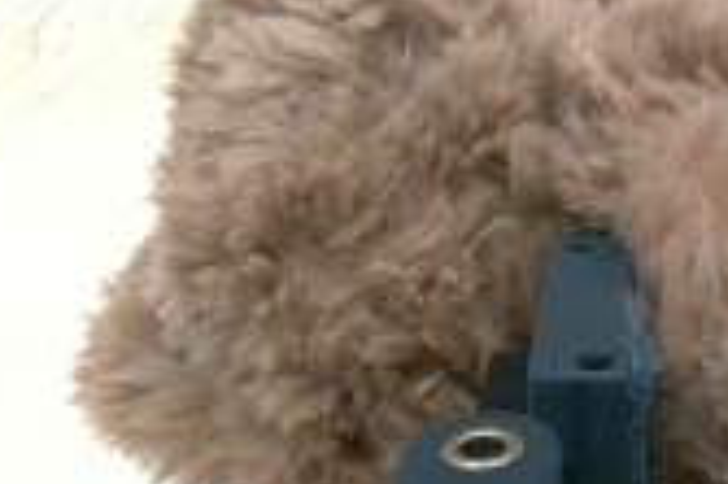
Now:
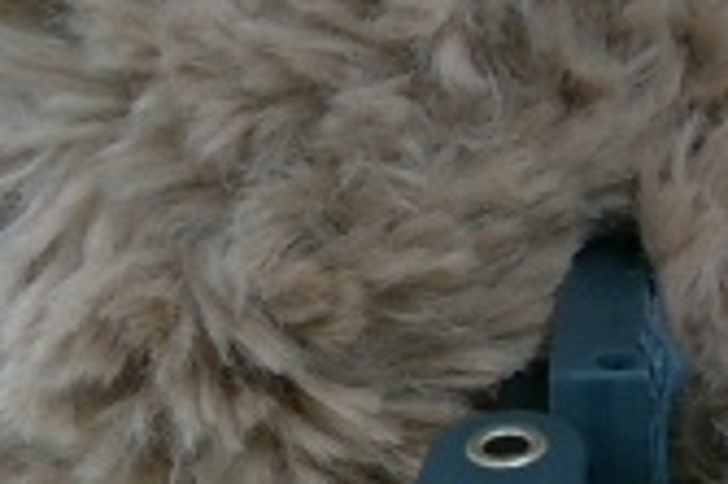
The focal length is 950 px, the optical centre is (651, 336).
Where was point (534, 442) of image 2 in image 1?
on the gripper
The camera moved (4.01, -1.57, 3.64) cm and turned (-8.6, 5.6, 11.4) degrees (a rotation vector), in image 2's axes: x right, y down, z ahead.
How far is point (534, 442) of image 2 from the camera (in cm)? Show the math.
Same point in image 1: it moves with the camera, so can't triangulate
Depth ≈ 7.7 cm
